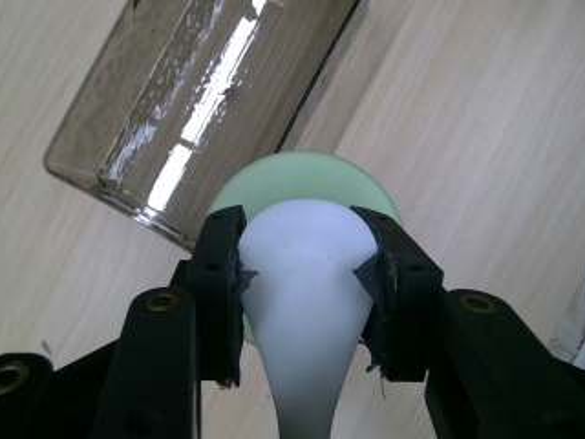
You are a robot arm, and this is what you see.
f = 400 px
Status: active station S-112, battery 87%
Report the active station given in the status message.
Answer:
The active station is S-112.
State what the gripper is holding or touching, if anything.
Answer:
The gripper is holding a smooth white object that is rounded at one end and narrows toward the other.
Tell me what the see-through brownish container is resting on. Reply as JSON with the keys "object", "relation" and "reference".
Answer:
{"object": "see-through brownish container", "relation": "on", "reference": "light wood-grain surface"}
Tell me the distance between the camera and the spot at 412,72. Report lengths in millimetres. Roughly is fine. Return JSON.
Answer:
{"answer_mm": 355}
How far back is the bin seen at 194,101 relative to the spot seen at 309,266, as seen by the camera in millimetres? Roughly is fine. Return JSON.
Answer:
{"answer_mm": 266}
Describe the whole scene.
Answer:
A black two-fingered gripper holds a smooth white object above a light wood-grain surface. Just behind the white object is a rounded pale green item, and a shiny, see-through brownish container with a ridged pattern sits at the upper left.
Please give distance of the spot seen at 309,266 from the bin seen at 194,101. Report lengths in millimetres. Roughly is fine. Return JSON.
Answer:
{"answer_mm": 305}
